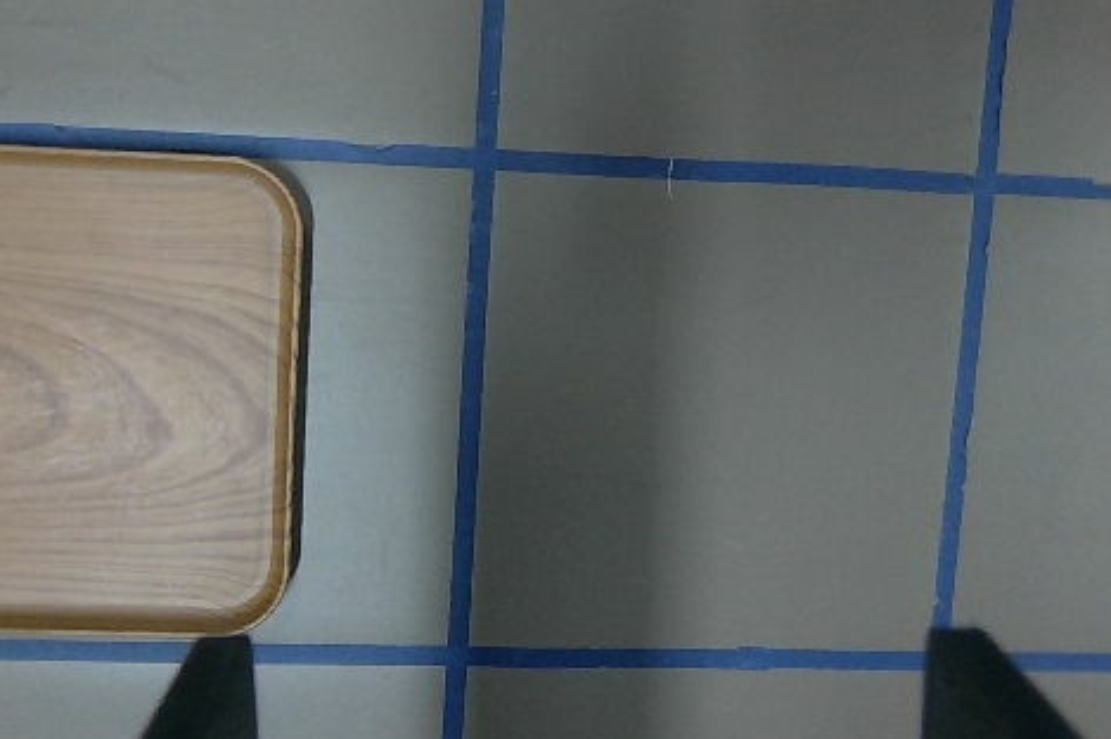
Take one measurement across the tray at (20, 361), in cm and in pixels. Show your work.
Real size ≈ 22.5 cm
Edge pixels: (8, 628), (19, 148)
Apparent size = sqrt((19 - 8)^2 + (628 - 148)^2) = 480 px
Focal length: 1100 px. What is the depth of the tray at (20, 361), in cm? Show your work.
Depth = focal length * real size / apparent size = 1100 * 22.5 / 480 = 51.6 cm
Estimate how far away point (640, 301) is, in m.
0.52
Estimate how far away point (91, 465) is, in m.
0.51
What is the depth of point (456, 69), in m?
0.51
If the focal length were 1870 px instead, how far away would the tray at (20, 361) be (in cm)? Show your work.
Depth = focal length * real size / apparent size = 1870 * 22.5 / 480 = 87.7 cm
